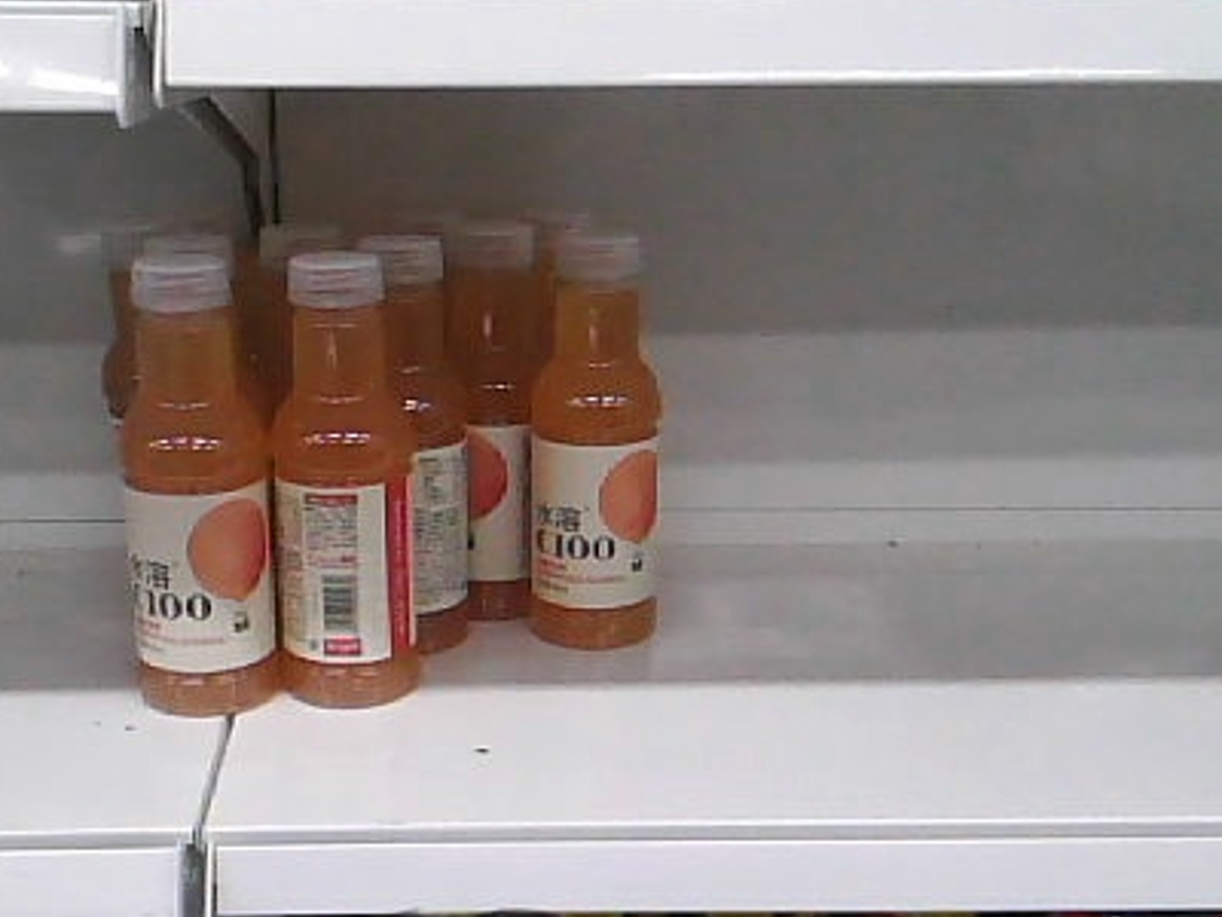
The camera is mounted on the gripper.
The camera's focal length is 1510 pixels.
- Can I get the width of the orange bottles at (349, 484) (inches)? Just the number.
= 2.2
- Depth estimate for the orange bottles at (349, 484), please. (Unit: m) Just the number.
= 0.643
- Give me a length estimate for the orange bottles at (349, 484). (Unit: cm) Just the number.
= 19.7
